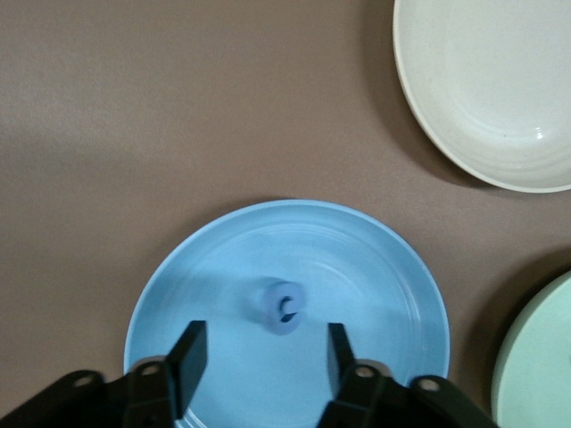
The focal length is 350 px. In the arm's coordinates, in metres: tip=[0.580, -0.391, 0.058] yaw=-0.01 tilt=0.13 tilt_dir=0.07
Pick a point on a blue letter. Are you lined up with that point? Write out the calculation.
Blue letter: at (281, 308)
Spot straight below the gripper: (260, 306)
Offset right in the picture ≈ 0.014 m
Offset up in the picture ≈ -0.001 m
Picture right, in the arm's axes = (cos(yaw), sin(yaw)) = (cos(-0.01), sin(-0.01)) = (1.000, -0.010)
Picture up, in the arm's axes = (-sin(yaw), cos(yaw)) = (0.010, 1.000)
Move = offset right * picture right + offset up * picture up = 0.014 * (1.000, -0.010) + (-0.001) * (0.010, 1.000) = (0.014, -0.001) m
Goal = tip + move = (0.580, -0.391) + (0.014, -0.001) = (0.594, -0.392) m
Distance to move = sqrt(0.014^2 + (-0.001)^2) = 0.014 m
Lined up (within 0.02 m)? 0.014 < 0.02, so yes
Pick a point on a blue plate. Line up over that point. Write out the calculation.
Blue plate: at (161, 294)
Spot straight below the gripper: (260, 306)
Offset right in the picture ≈ -0.058 m
Offset up in the picture ≈ 0.015 m
Picture right, in the arm's axes = (cos(yaw), sin(yaw)) = (cos(-0.01), sin(-0.01)) = (1.000, -0.010)
Picture up, in the arm's axes = (-sin(yaw), cos(yaw)) = (0.010, 1.000)
Move = offset right * picture right + offset up * picture up = -0.058 * (1.000, -0.010) + 0.015 * (0.010, 1.000) = (-0.058, 0.016) m
Goal = tip + move = (0.580, -0.391) + (-0.058, 0.016) = (0.522, -0.375) m
Distance to move = sqrt((-0.058)^2 + 0.016^2) = 0.060 m
Lined up before the move (within 0.02 m)? 0.060 >= 0.02, so no
